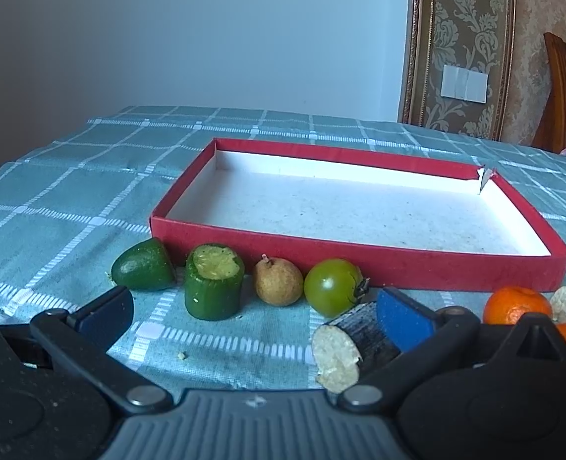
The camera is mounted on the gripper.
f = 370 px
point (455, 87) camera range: 892mm
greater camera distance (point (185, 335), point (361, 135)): point (361, 135)
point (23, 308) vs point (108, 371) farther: point (23, 308)
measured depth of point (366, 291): 200mm
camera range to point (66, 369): 69mm
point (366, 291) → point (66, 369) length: 161mm
